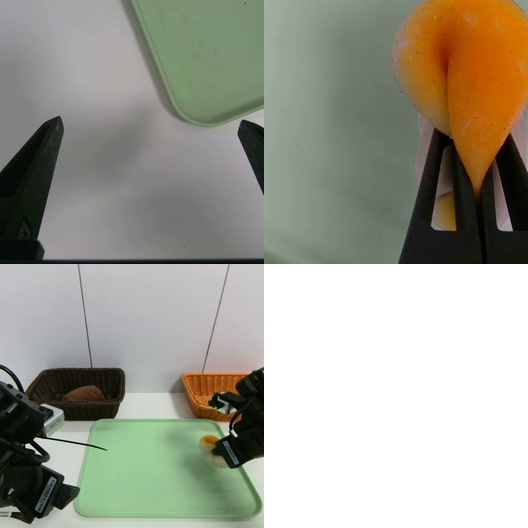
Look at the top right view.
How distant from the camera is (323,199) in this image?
0.184 m

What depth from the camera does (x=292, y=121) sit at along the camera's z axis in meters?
0.179

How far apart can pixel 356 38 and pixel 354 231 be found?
0.093 meters

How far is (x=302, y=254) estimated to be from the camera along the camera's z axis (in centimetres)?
19.0

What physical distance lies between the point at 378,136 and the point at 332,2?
63 millimetres

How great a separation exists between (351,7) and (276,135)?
2.73 inches

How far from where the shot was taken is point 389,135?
6.85 inches

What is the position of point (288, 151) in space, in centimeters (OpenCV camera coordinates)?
(-5.1, 0.9, 18.2)

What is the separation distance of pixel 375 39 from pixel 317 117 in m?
0.045

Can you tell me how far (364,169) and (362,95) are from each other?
0.035m

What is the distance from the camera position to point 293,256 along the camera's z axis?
7.53 inches

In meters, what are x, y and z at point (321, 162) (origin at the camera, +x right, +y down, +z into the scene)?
(-0.035, 0.014, 0.180)

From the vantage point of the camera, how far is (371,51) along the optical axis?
0.168m

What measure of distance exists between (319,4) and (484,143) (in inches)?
4.35

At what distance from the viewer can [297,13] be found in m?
0.170

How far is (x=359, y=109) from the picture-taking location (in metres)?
0.174

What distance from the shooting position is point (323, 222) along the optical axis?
18.6cm

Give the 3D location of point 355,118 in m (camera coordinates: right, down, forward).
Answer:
(-0.018, -0.006, 0.175)
